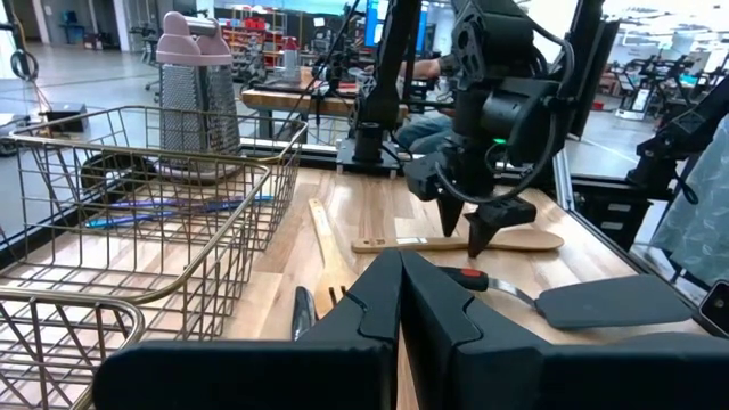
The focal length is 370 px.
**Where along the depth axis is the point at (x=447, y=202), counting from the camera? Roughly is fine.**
461 millimeters

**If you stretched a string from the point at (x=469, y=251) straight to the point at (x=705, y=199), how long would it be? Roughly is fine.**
700 millimeters

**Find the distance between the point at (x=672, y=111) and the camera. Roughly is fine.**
806 millimeters

